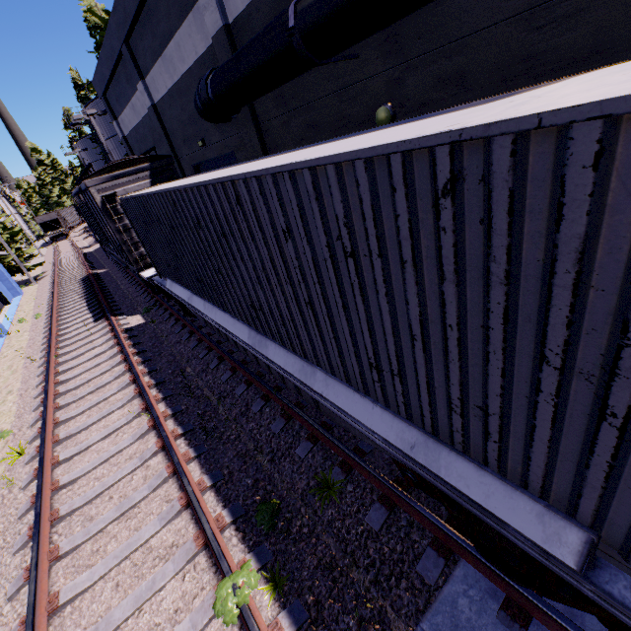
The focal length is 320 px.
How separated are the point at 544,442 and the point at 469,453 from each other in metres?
0.77

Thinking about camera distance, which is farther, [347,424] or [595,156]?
[347,424]

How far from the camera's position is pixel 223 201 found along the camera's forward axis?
387 cm

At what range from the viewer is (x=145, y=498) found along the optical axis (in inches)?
204

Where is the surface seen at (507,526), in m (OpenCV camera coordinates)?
(1.41, 1.56, 2.32)

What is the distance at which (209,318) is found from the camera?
6.82 metres

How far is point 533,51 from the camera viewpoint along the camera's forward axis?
15.0ft

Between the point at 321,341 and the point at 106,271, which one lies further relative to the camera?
the point at 106,271

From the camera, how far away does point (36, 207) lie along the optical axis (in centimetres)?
6962

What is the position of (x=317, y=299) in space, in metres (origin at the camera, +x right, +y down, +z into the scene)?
(0.03, -0.17, 3.28)

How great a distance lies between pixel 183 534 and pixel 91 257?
3121cm

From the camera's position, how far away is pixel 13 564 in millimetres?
4793

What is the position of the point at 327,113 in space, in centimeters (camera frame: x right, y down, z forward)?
(31, -509, 796)

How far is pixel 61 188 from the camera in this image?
255 ft

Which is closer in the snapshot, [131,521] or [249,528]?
[249,528]

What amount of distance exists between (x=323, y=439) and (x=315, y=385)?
5.12 ft

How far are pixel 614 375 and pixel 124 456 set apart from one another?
287 inches

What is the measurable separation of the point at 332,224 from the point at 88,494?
6339mm

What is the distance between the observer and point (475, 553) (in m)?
3.26

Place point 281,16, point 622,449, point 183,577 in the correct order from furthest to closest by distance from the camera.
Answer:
1. point 281,16
2. point 183,577
3. point 622,449

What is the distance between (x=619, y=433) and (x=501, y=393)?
22.0 inches

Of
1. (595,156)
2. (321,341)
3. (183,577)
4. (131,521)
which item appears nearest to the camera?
(595,156)

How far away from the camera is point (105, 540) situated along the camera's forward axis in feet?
15.5
